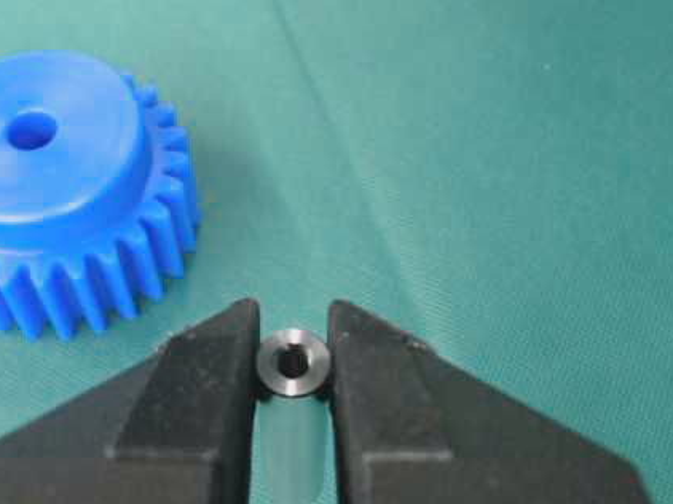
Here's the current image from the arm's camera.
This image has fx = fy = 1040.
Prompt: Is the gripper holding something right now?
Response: Yes, it is holding a small metal piece between its jaws.

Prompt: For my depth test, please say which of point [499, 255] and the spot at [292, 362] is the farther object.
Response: Point [499, 255].

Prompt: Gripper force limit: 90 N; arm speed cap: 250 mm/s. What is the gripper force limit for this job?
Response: 90 N

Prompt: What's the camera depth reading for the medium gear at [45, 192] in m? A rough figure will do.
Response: 0.26 metres.

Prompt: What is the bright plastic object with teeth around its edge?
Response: A gear

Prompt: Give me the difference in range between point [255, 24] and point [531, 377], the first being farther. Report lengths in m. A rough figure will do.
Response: 0.08 metres.

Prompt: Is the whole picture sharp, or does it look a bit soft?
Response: A bit soft and grainy

